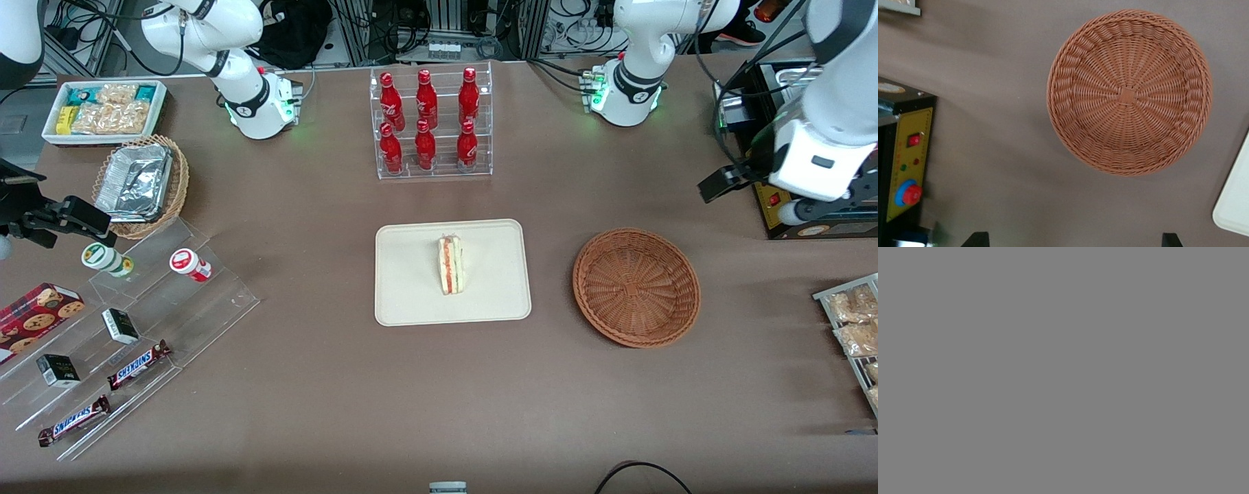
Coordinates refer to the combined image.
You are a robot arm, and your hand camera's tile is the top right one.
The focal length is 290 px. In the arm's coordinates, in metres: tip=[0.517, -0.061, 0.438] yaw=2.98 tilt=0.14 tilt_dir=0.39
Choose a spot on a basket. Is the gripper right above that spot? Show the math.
Basket: at (1129, 92)
Spot straight below the gripper: (1117, 118)
Gap right in the image ≈ 0.024 m
Gap up in the image ≈ 0.052 m
Image right, in the arm's axes = (cos(yaw), sin(yaw)) = (cos(2.98), sin(2.98)) = (-0.987, 0.161)
Image up, in the arm's axes = (-sin(yaw), cos(yaw)) = (-0.161, -0.987)
Move = gap right × image right + gap up × image up = 0.024 × (-0.987, 0.161) + 0.052 × (-0.161, -0.987) = (-0.032, -0.047) m
New position = tip + move = (0.517, -0.061) + (-0.032, -0.047) = (0.485, -0.108) m
Distance to move = √((-0.032)² + (-0.047)²) = 0.057 m
Lined up (within 0.02 m)? 0.057 ≥ 0.02, so no
